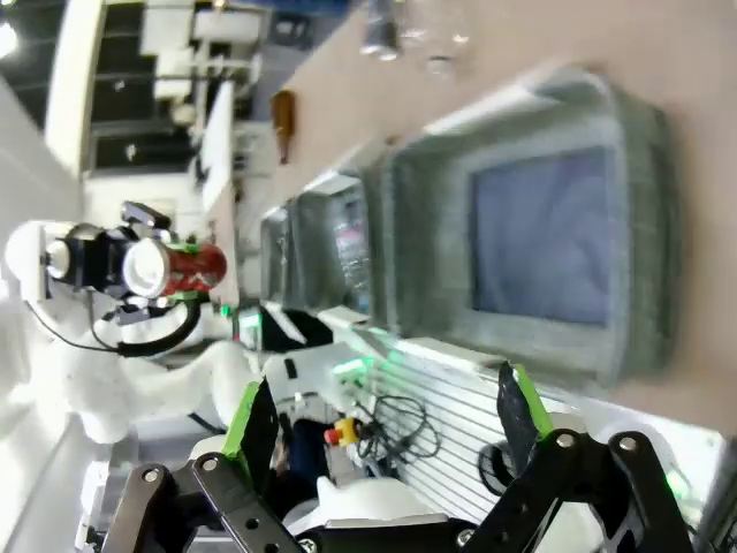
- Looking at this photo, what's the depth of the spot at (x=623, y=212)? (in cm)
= 21.7
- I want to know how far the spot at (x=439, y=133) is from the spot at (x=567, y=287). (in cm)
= 18.8
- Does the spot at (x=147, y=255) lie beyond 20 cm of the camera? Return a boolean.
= True
